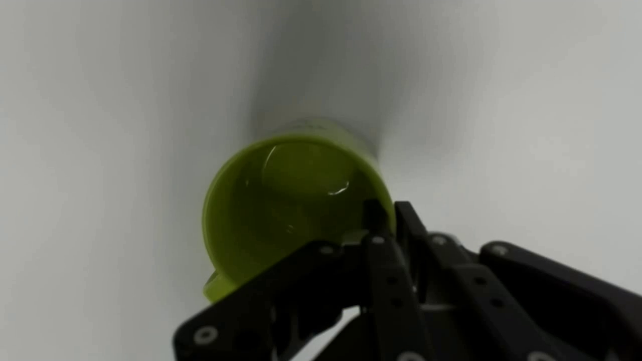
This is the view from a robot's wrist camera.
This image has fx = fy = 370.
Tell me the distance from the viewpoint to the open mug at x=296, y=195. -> 0.240 meters.
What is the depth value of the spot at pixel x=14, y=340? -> 0.280 meters.
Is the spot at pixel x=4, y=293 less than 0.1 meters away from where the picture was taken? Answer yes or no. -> No.
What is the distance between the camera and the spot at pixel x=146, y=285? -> 0.265 meters.
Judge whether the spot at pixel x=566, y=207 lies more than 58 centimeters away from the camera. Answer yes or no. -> No.
